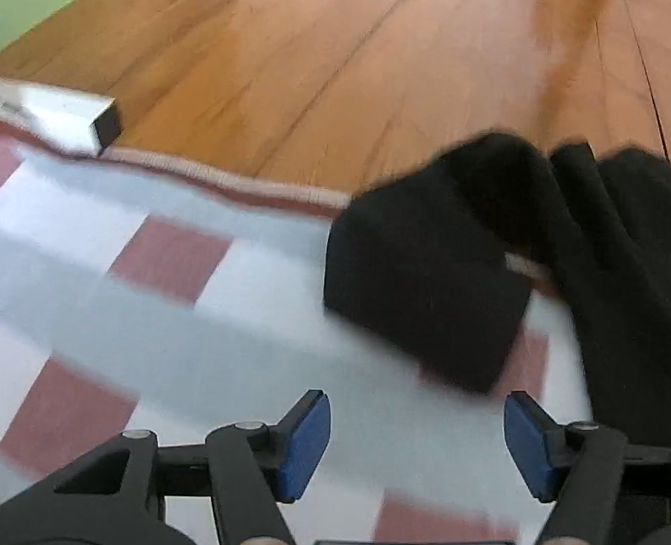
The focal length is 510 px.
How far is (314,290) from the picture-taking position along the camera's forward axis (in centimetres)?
28.9

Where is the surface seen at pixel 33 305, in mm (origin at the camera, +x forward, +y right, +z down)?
(276, -189, 18)

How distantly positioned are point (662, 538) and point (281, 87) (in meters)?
0.471

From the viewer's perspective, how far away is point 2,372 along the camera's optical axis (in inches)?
9.73

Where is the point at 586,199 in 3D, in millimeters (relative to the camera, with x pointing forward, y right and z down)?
(305, 163, -50)

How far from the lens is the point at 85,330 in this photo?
0.878ft

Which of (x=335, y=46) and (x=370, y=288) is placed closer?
(x=370, y=288)

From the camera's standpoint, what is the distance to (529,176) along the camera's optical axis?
310 millimetres

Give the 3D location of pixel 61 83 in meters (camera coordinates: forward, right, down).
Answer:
(0.468, -0.303, -0.204)

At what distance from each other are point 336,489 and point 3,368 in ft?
0.666

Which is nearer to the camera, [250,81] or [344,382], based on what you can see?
[344,382]

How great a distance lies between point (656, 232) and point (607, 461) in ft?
0.980

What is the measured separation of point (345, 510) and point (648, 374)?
7.23 inches

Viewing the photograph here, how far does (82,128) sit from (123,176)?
0.056 meters

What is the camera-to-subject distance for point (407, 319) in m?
0.261

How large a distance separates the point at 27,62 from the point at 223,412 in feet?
1.732

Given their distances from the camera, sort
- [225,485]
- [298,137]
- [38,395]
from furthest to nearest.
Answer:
[298,137] → [38,395] → [225,485]

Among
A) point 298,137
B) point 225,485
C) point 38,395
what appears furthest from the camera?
point 298,137

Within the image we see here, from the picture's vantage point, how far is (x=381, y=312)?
0.266 metres

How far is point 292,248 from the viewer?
0.307 m

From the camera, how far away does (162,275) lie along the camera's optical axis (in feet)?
0.963

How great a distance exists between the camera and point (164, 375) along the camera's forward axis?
0.253m

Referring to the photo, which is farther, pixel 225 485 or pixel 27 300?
pixel 27 300
